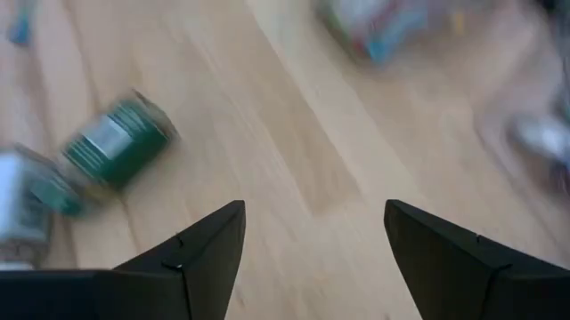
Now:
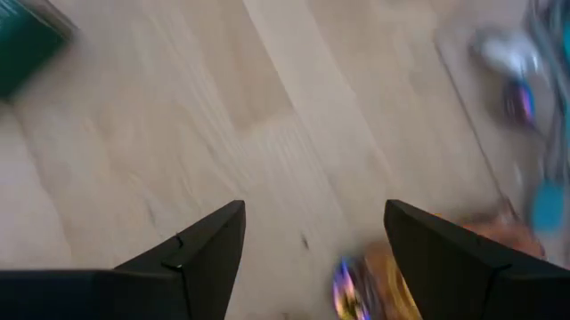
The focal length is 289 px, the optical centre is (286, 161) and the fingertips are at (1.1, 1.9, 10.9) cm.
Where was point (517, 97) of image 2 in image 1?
[566, 177]
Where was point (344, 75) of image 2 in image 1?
[401, 160]
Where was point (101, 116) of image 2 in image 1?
[194, 203]
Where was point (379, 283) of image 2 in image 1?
out of view
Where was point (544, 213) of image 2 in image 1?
out of view
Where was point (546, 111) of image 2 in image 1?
out of view
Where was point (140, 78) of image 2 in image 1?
[228, 170]
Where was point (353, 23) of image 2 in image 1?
[403, 117]
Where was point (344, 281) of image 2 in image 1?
out of view
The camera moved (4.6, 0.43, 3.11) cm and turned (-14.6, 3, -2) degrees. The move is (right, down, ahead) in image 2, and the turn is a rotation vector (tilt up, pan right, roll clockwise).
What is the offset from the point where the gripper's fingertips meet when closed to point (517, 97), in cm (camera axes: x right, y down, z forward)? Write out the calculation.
Same point in image 1: (566, 177)
Lens distortion: small
Corrected for the turn = (566, 177) rotated by (14.6, -3, 2) degrees = (542, 113)
Parallax in x = 542 - 517 = 25 px
Pixels from centre = 542 - 286 = 256 px
Depth = (focal length * move right - pixels from centre * move ahead) / parallax = (289 * 4.6 - 256 * 3.11) / 25 = (1329.4 - 796.16) / 25 = 533.24 / 25 = 21.3 cm
Right of the camera: about 17.2 cm
Down from the camera: about -4.8 cm
From the fingertips = (right, down, depth) - fingertips = (17.2, -4.8, 21.3) - (1.1, 1.9, 10.9) = (16.1, -6.7, 10.4) cm
Between the fingers? no
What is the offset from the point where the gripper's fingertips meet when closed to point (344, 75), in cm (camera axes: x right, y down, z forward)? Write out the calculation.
Same point in image 1: (401, 160)
Lens distortion: small
Corrected for the turn = (401, 160) rotated by (14.6, -3, 2) degrees = (388, 89)
Parallax in x = 388 - 344 = 44 px
Pixels from centre = 388 - 286 = 102 px
Depth = (focal length * move right - pixels from centre * move ahead) / parallax = (289 * 4.6 - 102 * 3.11) / 44 = (1329.4 - 317.22) / 44 = 1012.18 / 44 = 23.0 cm
Right of the camera = (x - centre x) * depth / focal length = (344 - 286) * 23.0 / 289 = 4.6 cm
Down from the camera = (y - centre y) * depth / focal length = (75 - 161) * 23.0 / 289 = -6.8 cm
From the fingertips = (right, down, depth) - fingertips = (4.6, -6.8, 23.0) - (1.1, 1.9, 10.9) = (3.5, -8.7, 12.1) cm
Between the fingers? no
